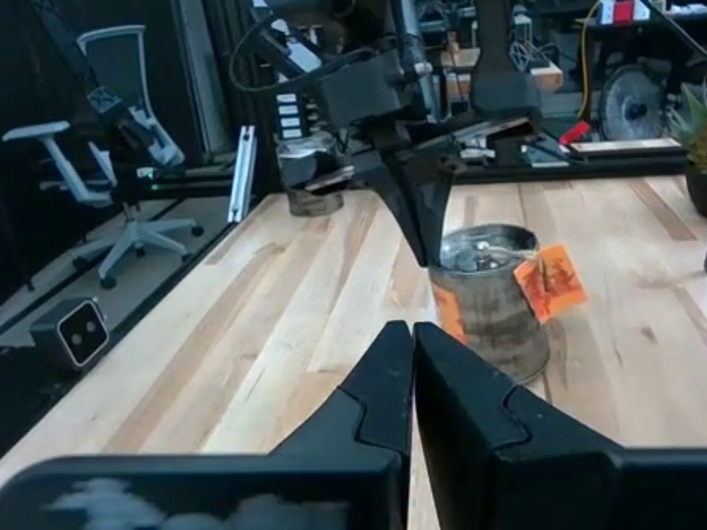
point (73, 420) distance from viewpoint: 15 inches
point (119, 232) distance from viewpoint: 122 inches
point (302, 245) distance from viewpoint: 24 inches
